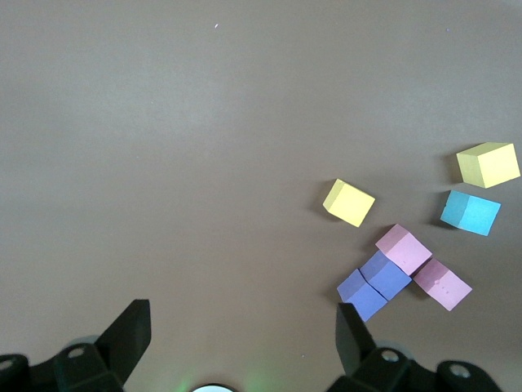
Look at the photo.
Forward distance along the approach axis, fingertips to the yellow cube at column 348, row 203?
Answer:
398 millimetres forward.
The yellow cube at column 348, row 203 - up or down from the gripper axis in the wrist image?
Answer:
Needs to go up.
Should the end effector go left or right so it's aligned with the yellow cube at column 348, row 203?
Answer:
Right.
